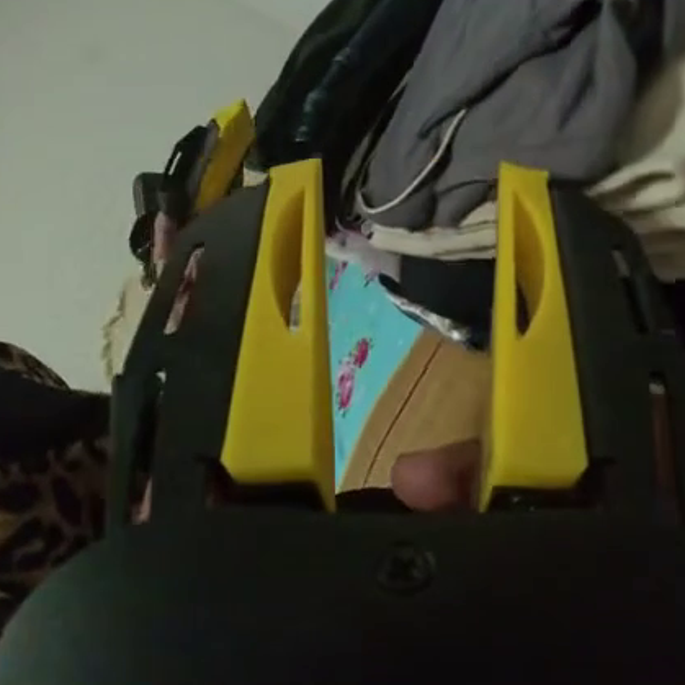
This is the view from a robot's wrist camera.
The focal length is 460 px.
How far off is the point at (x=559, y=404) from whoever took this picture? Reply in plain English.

The distance from the camera to the point at (x=559, y=404) comes out to 2.7 inches.

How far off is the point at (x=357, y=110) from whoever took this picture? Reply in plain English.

The distance from the camera to the point at (x=357, y=110) comes out to 16.7 inches.

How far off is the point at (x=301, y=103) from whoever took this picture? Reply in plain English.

The distance from the camera to the point at (x=301, y=103) comes out to 17.3 inches.

